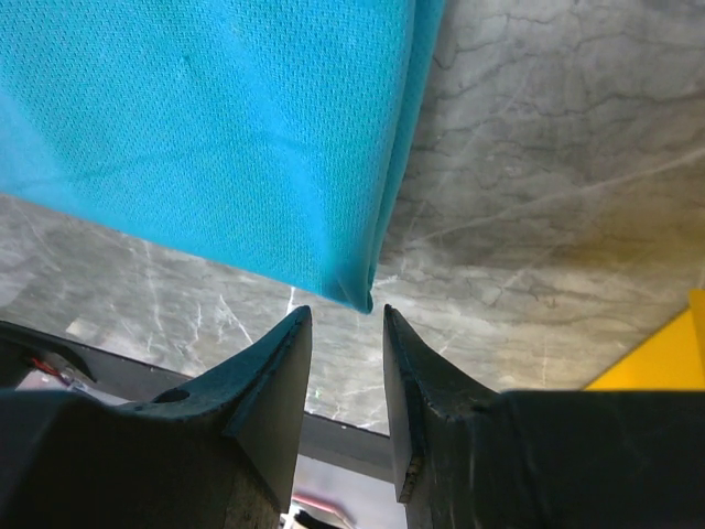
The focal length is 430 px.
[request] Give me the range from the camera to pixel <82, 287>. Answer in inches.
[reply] 11.4 in
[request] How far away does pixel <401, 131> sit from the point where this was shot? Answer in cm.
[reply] 11.2 cm
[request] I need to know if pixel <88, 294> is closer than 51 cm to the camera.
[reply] yes
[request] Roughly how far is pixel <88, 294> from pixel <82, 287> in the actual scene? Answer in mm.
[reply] 7 mm
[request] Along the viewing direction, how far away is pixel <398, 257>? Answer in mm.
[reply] 162 mm
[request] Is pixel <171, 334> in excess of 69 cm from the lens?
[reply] no
